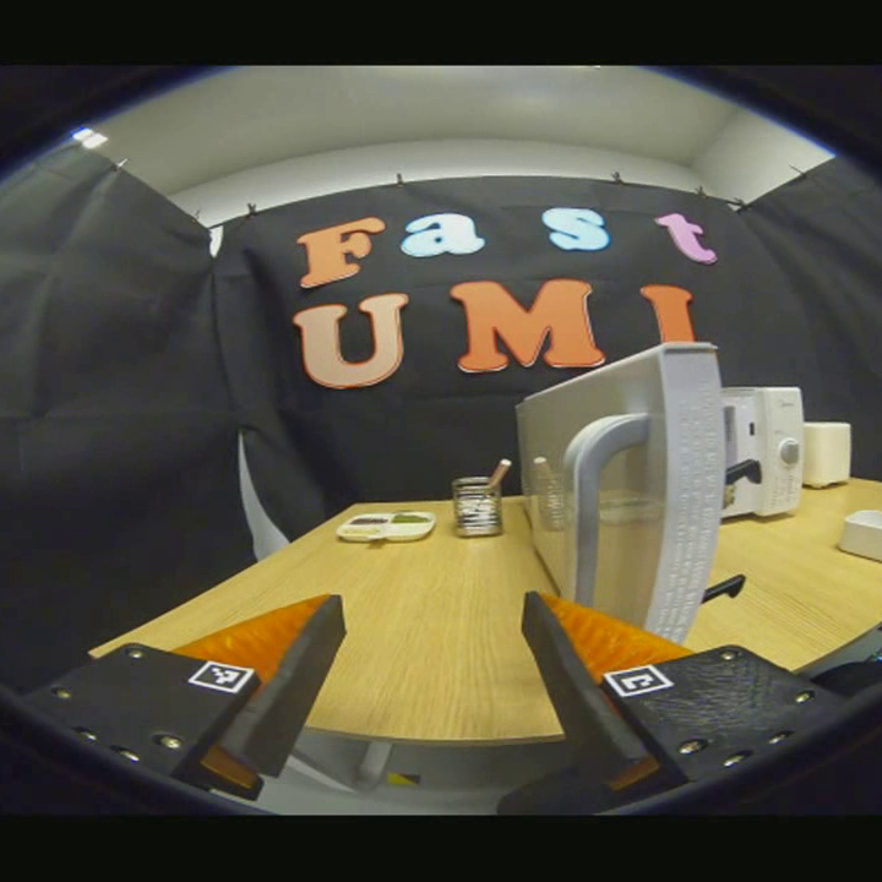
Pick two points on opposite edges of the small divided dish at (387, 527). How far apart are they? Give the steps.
Physical span ≈ 17.1 cm
Opposite edges: (337, 528), (435, 526)
Span in the image = √((435 - 337)² + (528 - 526)²) = 98 px
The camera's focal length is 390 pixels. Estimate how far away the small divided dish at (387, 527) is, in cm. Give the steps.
Depth = focal length × physical span / span in the image = 390 × 17.1 / 98 = 68.1 cm
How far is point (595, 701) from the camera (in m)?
0.07
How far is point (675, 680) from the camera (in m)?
0.06
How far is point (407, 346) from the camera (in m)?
1.00
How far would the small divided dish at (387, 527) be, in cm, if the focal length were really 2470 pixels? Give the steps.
Depth = focal length × physical span / span in the image = 2470 × 17.1 / 98 = 431.0 cm
